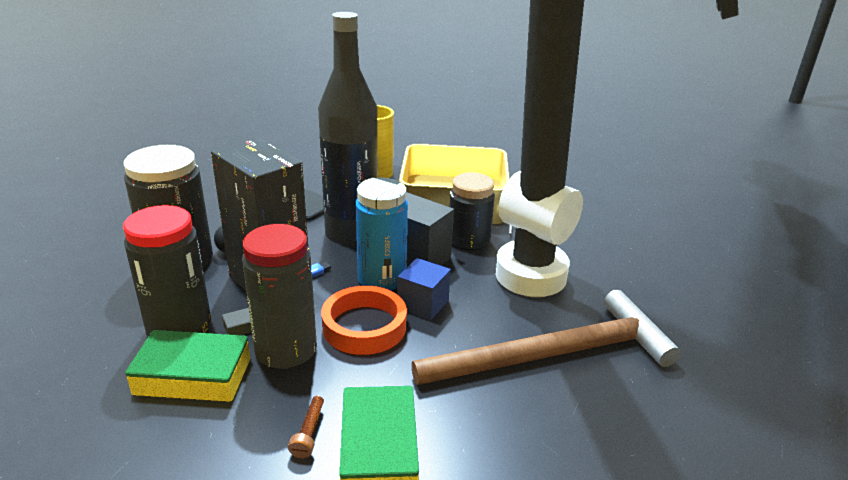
I want to know how far the surface at 88,210 is from the jar at 381,232.

494 mm

How far back from the lens is the jar at 381,232?

756 mm

How big is the depth gap between the surface at 88,210 and the sponge at 189,365?

323 mm

how far away is the surface at 446,254 from the camera in this shot

865 mm

Depth check: which is nearer the camera, the surface at 360,7 or the surface at 510,262?

The surface at 510,262

Is the separation between the surface at 633,53 and the camera under 900 mm? Answer yes or no.

No

